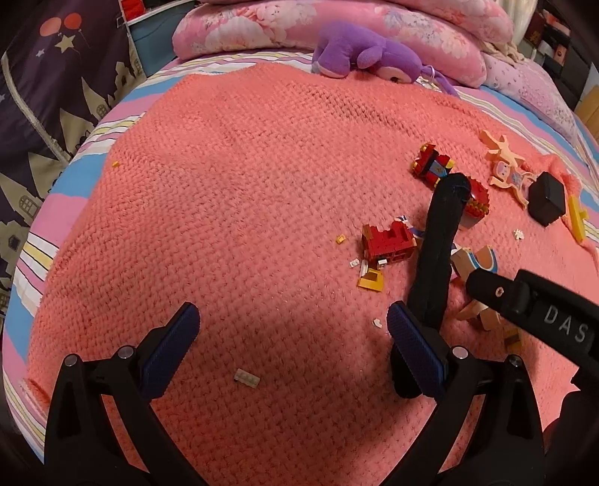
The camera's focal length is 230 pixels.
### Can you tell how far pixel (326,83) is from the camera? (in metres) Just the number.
0.247

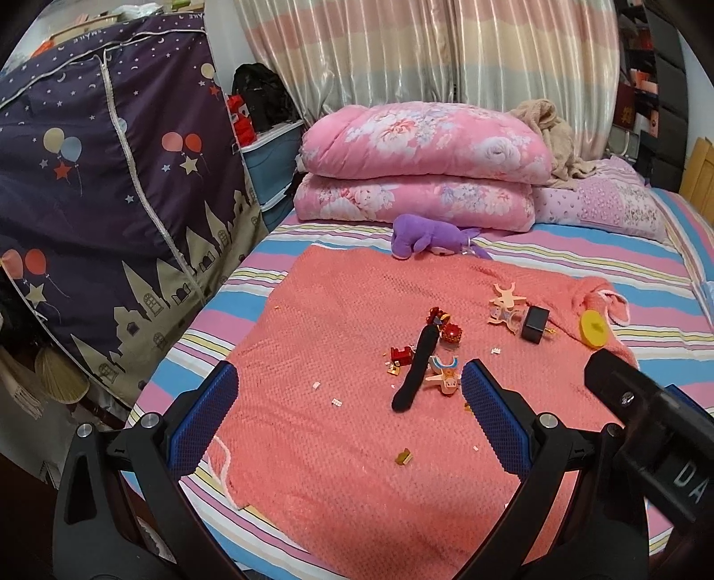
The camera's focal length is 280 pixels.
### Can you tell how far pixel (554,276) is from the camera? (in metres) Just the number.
0.509

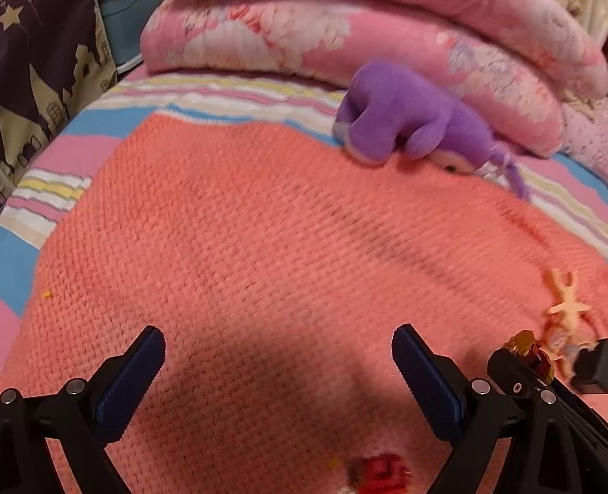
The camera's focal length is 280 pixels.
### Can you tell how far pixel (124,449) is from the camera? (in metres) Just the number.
0.121

